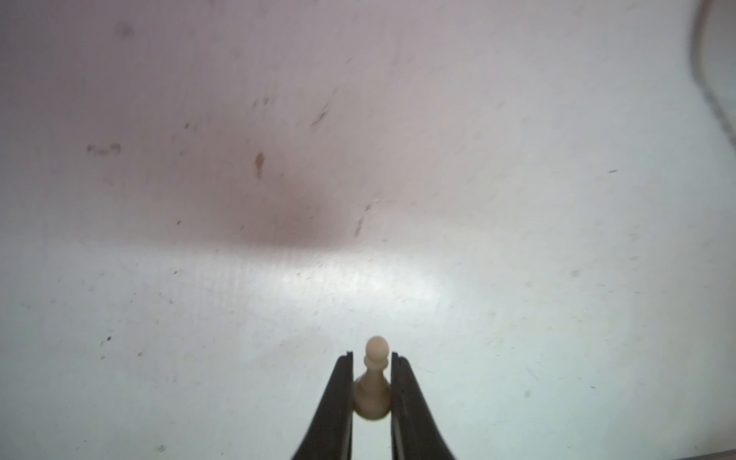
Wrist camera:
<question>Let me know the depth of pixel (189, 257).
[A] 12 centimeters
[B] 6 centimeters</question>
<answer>A</answer>
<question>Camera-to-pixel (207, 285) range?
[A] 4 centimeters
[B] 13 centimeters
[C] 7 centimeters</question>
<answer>B</answer>
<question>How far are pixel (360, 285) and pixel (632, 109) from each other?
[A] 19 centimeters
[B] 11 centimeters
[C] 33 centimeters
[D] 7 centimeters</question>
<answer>A</answer>
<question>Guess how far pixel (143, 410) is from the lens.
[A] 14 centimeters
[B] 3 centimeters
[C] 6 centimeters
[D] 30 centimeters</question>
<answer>A</answer>
